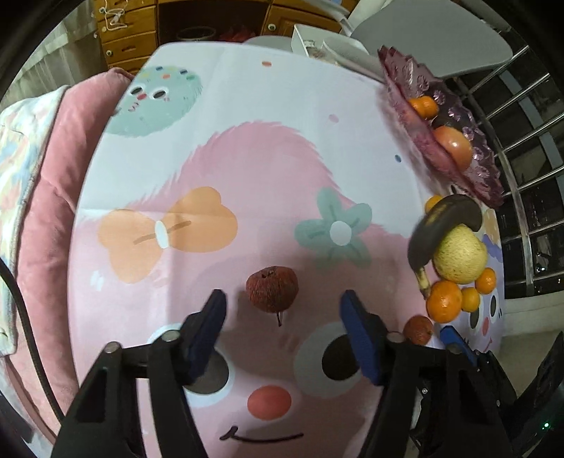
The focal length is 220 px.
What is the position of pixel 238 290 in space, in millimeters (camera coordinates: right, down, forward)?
(-30, 35, 145)

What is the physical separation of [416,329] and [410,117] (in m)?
0.206

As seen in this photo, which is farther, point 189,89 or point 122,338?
point 189,89

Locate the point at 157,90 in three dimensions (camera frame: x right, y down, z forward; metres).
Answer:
(-0.131, -0.158, 0.161)

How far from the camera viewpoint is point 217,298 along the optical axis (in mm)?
101

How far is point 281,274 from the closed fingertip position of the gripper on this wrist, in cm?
1.3

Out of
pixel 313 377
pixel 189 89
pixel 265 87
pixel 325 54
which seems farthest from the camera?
pixel 325 54

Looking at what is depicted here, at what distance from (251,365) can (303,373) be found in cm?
4.0

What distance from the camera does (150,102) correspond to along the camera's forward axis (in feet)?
0.514

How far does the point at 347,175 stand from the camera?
191mm

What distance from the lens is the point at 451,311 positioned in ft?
0.514

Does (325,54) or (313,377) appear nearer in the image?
(313,377)

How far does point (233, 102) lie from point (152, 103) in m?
0.084

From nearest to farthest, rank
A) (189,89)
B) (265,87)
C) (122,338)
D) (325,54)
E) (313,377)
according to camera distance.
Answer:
(122,338) < (313,377) < (189,89) < (265,87) < (325,54)

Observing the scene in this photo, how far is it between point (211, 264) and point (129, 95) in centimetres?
20.8

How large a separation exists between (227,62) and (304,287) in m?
0.264

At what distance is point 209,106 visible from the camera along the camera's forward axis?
17.1cm

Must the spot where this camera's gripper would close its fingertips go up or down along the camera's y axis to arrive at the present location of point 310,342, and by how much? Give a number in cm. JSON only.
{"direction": "down", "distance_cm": 4.3}

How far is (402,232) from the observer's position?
195 mm

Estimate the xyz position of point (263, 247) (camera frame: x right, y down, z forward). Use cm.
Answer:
(-1.3, 0.6, 15.6)

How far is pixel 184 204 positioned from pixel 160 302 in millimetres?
73

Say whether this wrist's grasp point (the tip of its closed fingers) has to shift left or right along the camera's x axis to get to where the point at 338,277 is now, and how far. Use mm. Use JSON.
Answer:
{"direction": "right", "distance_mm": 46}

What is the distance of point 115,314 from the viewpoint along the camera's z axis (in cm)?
11.7

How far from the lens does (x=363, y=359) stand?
7.6cm

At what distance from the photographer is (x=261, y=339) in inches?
5.57

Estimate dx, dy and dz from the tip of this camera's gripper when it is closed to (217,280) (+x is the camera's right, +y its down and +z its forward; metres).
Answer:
(-0.043, -0.006, 0.013)

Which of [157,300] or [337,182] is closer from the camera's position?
[157,300]
